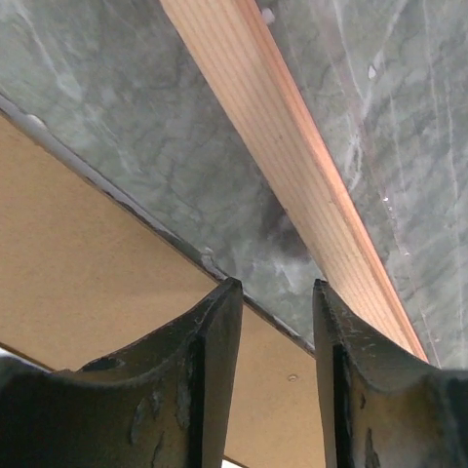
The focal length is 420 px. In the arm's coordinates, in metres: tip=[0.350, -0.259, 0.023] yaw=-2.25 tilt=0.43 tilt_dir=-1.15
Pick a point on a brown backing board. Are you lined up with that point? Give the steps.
Brown backing board: at (14, 249)
Spot straight below the gripper: (270, 267)
Error right in the image: about -0.083 m
Error up in the image: about 0.019 m
Image right, in the arm's axes = (cos(yaw), sin(yaw)) = (cos(-2.25), sin(-2.25)) = (-0.628, -0.778)
Image up, in the arm's axes = (-sin(yaw), cos(yaw)) = (0.778, -0.628)
Move = error right * image right + error up * image up = -0.083 * (-0.628, -0.778) + 0.019 * (0.778, -0.628) = (0.067, 0.053) m
New position = tip + move = (0.350, -0.259) + (0.067, 0.053) = (0.417, -0.206) m
Distance to move = sqrt(0.067^2 + 0.053^2) = 0.085 m
Lined up (within 0.02 m)? 0.085 >= 0.02, so no
